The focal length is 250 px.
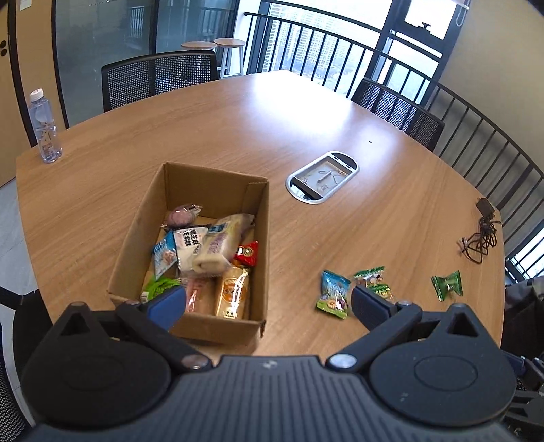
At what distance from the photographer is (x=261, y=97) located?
76.0 cm

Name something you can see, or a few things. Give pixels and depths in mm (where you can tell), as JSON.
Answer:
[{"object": "open cardboard box", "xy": [262, 218]}, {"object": "water bottle", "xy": [46, 126]}, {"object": "blue-green packet", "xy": [334, 294], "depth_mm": 341}, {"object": "clear green-edged packet", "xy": [372, 279]}, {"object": "metal cable hatch", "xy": [322, 177]}, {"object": "green wrapped snack", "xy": [447, 285], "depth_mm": 387}]

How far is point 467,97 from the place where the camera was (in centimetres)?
109.7

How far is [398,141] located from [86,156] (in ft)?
3.09

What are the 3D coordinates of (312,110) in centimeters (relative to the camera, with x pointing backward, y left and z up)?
(-77.1, -14.6, 39.1)

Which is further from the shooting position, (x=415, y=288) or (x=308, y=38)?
(x=308, y=38)

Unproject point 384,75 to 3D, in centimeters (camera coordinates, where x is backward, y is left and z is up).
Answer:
(-142.3, -81.7, 108.2)

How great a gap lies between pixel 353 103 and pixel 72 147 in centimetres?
101.1

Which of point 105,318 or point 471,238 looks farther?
point 471,238

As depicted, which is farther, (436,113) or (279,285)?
(436,113)

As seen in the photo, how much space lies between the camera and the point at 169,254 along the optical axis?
29.2 centimetres

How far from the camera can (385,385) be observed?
0.155 ft

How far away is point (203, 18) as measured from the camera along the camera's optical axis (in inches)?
63.09

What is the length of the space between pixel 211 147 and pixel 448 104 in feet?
5.15

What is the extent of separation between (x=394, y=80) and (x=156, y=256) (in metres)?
1.80

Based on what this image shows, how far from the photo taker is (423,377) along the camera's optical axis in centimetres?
4.7

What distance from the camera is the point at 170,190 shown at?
35.2 centimetres

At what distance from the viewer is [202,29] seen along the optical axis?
1.69 m
